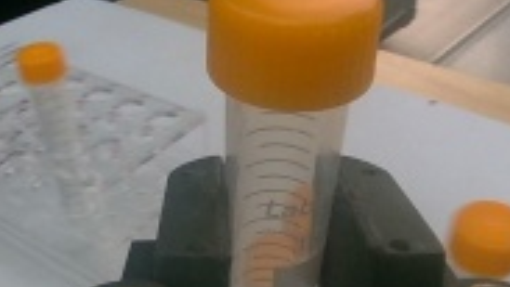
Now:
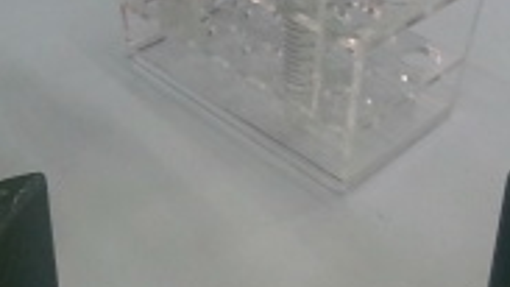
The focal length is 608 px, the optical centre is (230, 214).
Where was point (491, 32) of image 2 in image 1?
hidden
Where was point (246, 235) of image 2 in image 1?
out of view
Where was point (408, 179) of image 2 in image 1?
hidden
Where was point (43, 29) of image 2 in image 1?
out of view
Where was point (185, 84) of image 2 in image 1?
out of view
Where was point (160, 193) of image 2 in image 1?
out of view
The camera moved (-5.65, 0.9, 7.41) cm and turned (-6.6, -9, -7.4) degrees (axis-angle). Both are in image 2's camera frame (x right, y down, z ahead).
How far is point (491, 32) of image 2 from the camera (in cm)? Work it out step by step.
Match in image 1: hidden, so can't triangulate
Estimated depth ≈ 34.3 cm
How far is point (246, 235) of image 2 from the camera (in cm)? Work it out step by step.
Match in image 1: out of view, so can't triangulate
Estimated depth ≈ 24.2 cm
